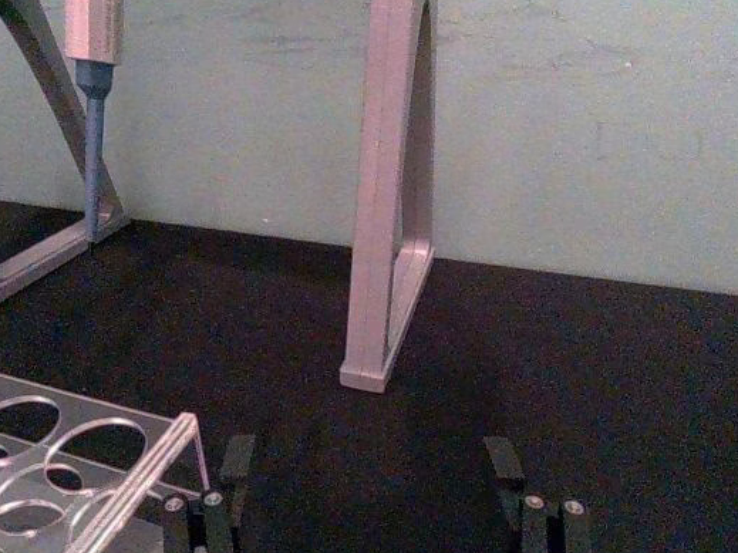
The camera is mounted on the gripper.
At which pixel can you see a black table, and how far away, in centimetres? (575, 377), 32 centimetres
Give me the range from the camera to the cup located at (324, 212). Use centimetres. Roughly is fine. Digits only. Not found
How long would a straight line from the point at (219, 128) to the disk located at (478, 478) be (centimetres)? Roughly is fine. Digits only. Not found
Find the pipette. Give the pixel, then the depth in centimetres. (95, 34), 27 centimetres
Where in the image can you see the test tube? Not in the image
